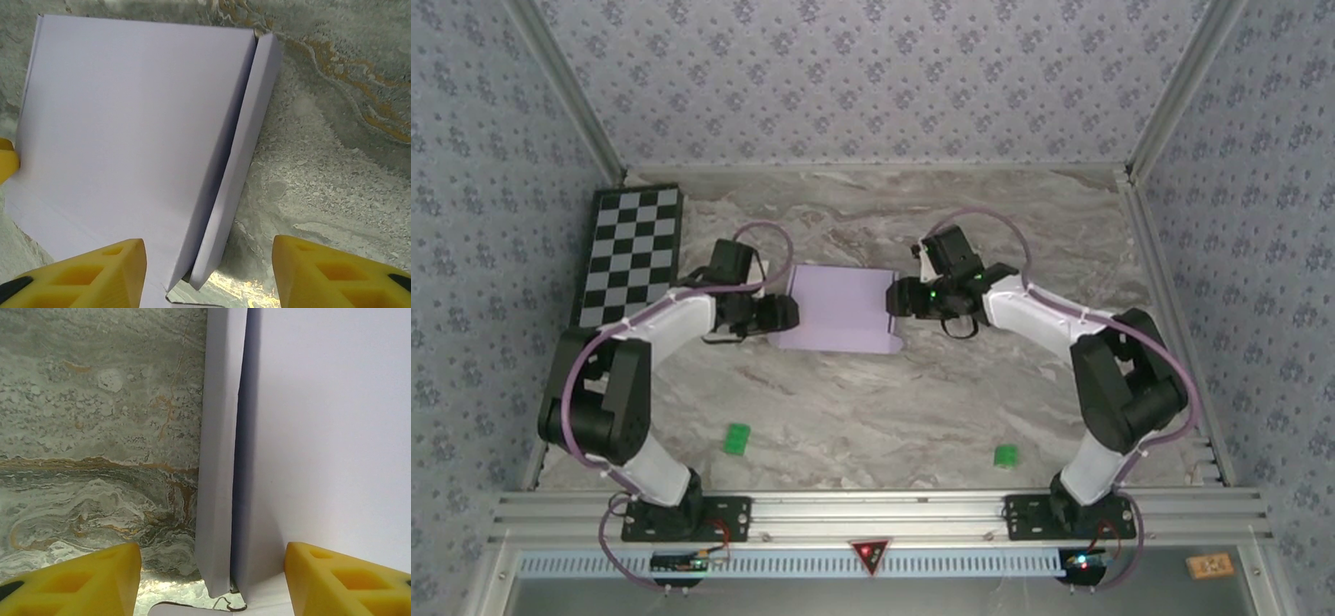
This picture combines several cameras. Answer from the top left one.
How far left/right must the TCP travel to sit in line with the box located at 128,116, in centimeters?
=> Left 4.8 cm
camera view, up or down, to get the fingers pointed at the box located at 128,116
=> Up
Teleop check — nudging the hand 4 cm forward, would it still be short of the box located at 128,116? Write 1 for yes and 0 for no.
=> 1
